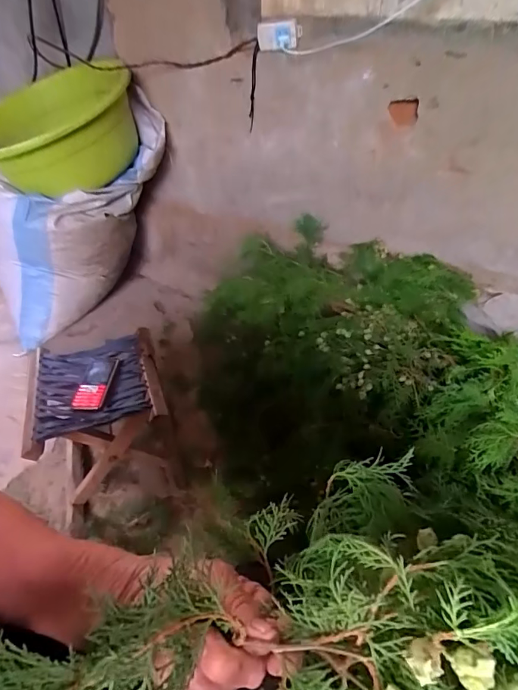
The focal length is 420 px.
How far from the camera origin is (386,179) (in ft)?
3.48

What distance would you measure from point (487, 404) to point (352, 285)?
0.42 metres

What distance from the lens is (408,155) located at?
1.02 meters

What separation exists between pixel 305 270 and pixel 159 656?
828 mm

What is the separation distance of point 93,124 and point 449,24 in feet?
2.62

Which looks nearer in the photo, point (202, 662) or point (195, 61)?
point (202, 662)

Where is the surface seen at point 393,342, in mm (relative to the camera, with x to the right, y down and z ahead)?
(259, -6, 807)

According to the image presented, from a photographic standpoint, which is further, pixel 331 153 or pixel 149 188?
pixel 149 188

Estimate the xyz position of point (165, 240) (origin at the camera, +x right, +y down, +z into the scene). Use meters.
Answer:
(-0.296, -0.330, 1.346)

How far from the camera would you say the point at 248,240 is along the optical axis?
107.9 cm

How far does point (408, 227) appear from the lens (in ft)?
3.55

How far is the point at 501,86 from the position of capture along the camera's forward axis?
0.89 metres

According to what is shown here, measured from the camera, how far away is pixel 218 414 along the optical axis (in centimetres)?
101.3

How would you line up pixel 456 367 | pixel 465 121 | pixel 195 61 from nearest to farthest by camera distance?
pixel 456 367
pixel 465 121
pixel 195 61

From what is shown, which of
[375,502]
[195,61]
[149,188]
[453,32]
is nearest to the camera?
[375,502]

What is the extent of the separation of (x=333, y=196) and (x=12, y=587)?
3.621 ft

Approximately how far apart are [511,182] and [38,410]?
1035 millimetres

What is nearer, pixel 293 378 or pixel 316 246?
pixel 293 378

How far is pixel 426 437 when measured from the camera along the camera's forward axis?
665 mm

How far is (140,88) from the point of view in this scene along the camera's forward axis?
105.8 cm

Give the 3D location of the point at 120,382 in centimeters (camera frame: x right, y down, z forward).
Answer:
(-25.5, 6.9, 78.2)

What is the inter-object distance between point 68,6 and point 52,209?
19.71 inches

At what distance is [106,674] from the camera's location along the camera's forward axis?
20.7cm
